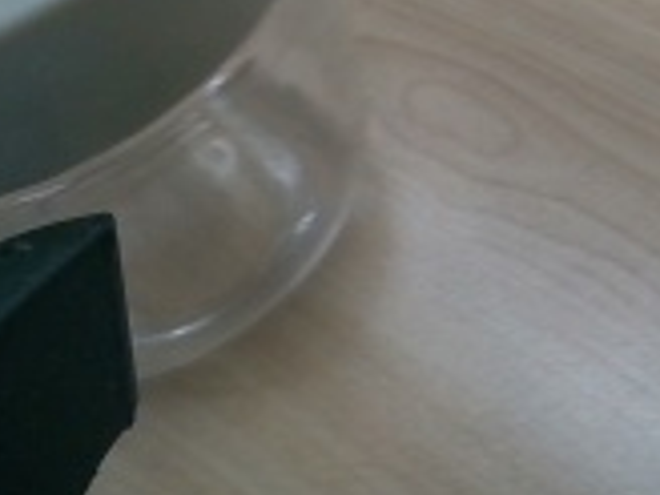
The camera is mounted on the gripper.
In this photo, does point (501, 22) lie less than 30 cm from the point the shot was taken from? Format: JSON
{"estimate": true}
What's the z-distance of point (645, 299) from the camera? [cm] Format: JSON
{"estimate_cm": 14.4}
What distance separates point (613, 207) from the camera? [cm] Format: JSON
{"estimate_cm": 15.3}
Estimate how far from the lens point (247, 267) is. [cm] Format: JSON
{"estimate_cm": 15.4}
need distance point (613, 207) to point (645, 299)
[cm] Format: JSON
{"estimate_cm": 1.9}
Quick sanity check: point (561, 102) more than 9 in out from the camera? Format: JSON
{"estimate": false}
